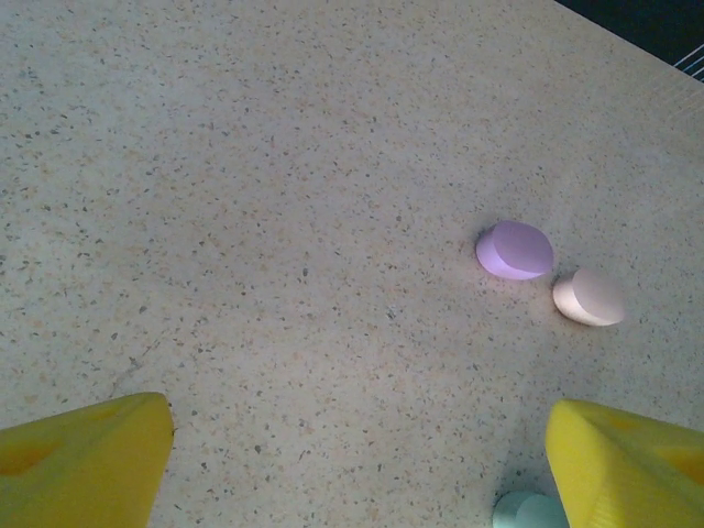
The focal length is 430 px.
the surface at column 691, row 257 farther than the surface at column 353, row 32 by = 9.0 cm.
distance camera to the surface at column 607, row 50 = 51.6 cm.
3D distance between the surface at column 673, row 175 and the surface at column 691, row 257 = 10.3 cm.
